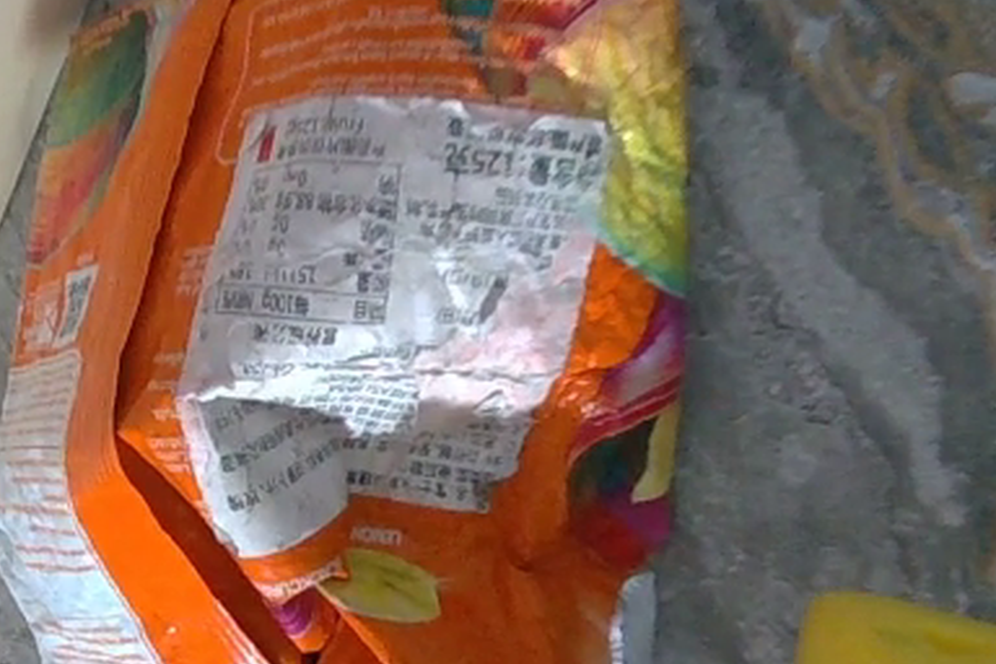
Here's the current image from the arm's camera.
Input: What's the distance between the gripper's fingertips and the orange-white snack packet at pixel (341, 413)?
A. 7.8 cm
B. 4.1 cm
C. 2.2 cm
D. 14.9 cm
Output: B.
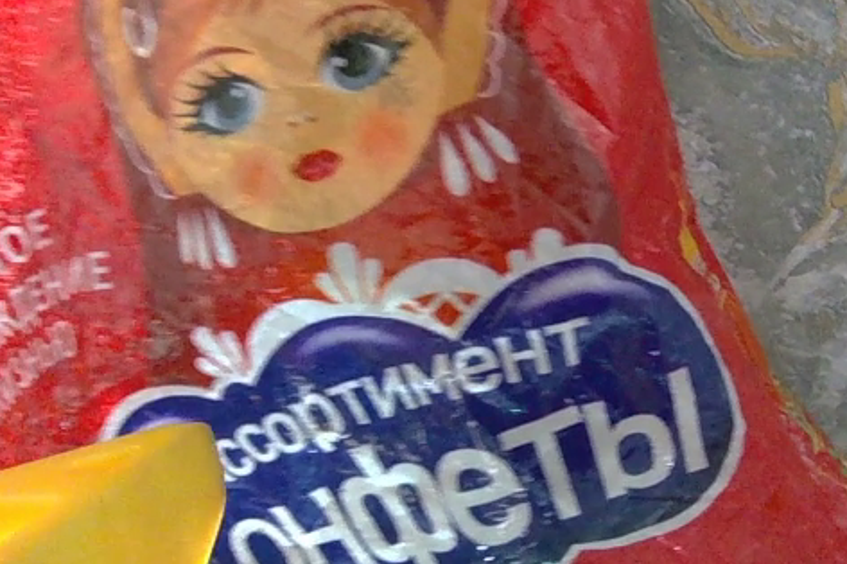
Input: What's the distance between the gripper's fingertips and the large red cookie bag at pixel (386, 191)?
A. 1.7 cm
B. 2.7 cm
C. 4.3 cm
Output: C.
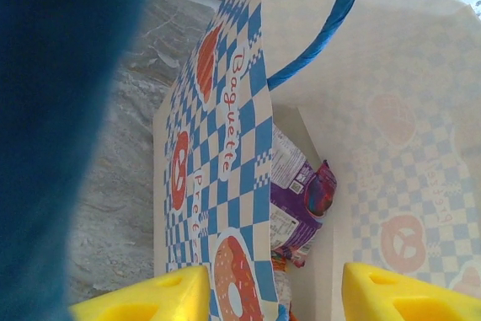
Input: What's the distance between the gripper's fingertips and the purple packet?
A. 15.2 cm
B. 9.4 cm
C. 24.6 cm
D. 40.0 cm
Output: C.
